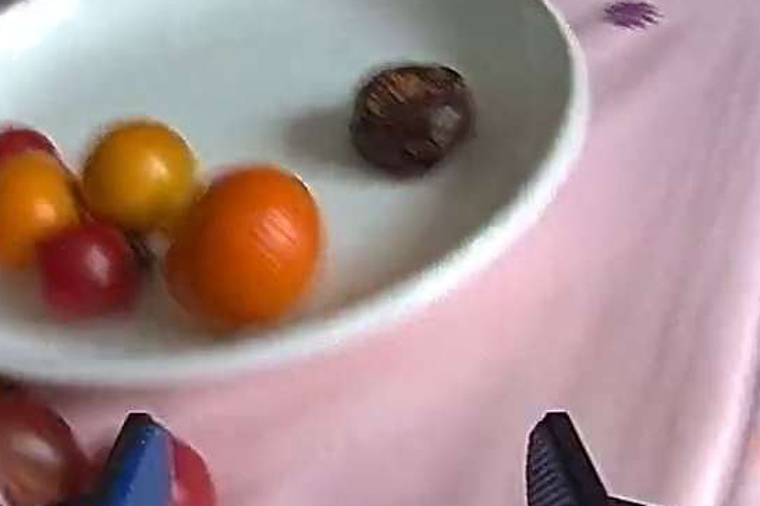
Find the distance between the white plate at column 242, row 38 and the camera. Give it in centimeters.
36.1 centimeters
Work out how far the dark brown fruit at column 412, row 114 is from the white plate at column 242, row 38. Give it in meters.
0.120 meters
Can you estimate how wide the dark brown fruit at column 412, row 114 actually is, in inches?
1.6 inches
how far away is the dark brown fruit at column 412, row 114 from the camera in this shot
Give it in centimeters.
27.1 centimeters
